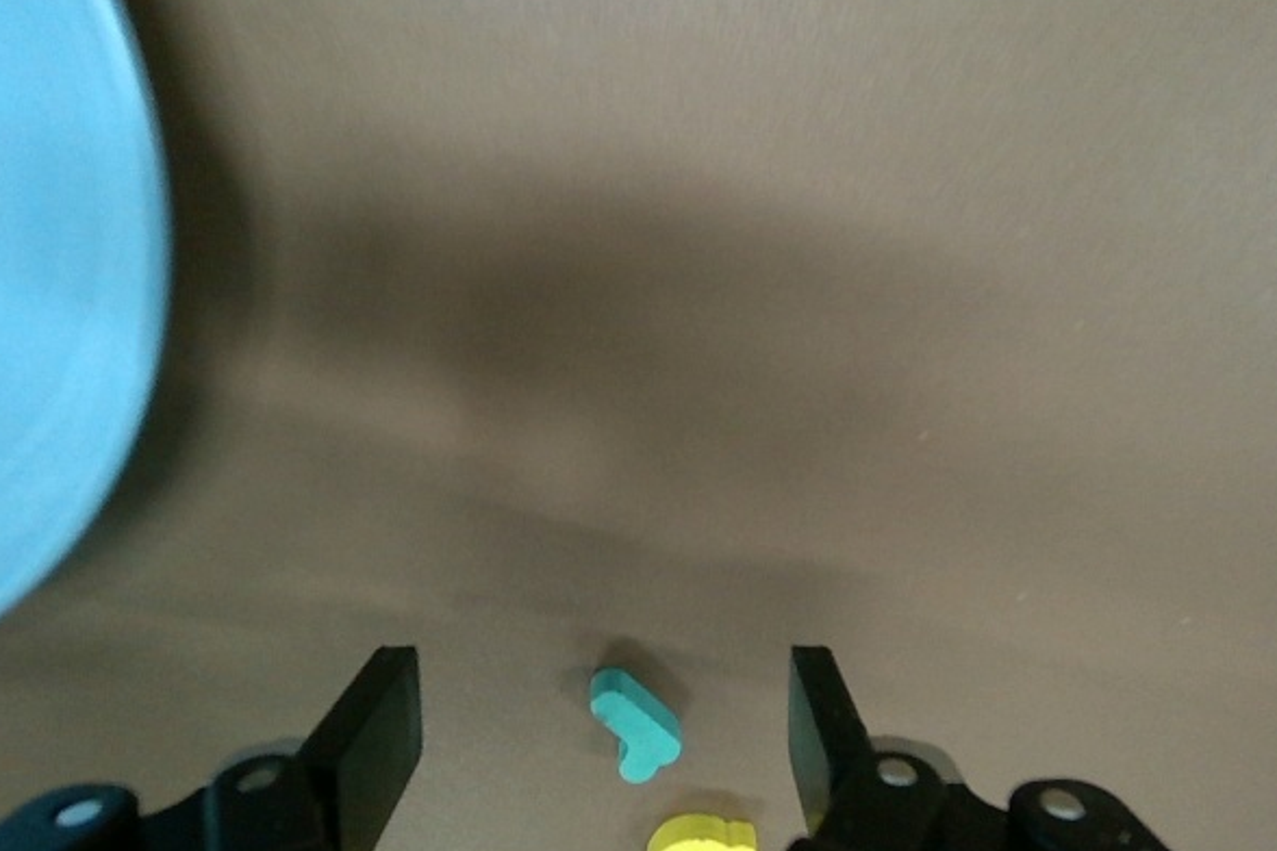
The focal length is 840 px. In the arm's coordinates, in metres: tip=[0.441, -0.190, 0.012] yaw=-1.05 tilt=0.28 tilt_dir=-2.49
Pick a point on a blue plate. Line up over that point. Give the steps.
Blue plate: pixel (57, 153)
Where the gripper would land: (604, 607)
Error right in the picture ≈ -0.089 m
Error up in the picture ≈ 0.102 m
Picture right, in the arm's axes = (cos(yaw), sin(yaw)) = (cos(-1.05), sin(-1.05)) = (0.498, -0.867)
Picture up, in the arm's axes = (-sin(yaw), cos(yaw)) = (0.867, 0.498)
Move = error right × picture right + error up × picture up = -0.089 × (0.498, -0.867) + 0.102 × (0.867, 0.498) = (0.044, 0.128) m
New position = tip + move = (0.441, -0.190) + (0.044, 0.128) = (0.485, -0.062) m
Length of the move = √(0.044² + 0.128²) = 0.135 m
Lined up to begin with (within 0.02 m)? 0.135 ≥ 0.02, so no
